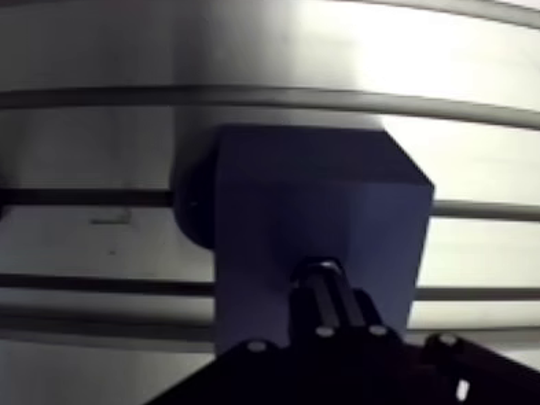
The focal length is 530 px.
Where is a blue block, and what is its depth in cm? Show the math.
Location: (322, 187)
Edges: (216, 239), (423, 239)
Size in the image = 423 - 216 = 207 px
Physical size: about 7.2 cm
Distance from the camera = focal length * physical size / size in the image = 530 * 7.2 / 207 = 18.4 cm
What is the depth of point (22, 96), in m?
0.23
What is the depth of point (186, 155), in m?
0.24
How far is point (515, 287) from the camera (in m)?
0.27
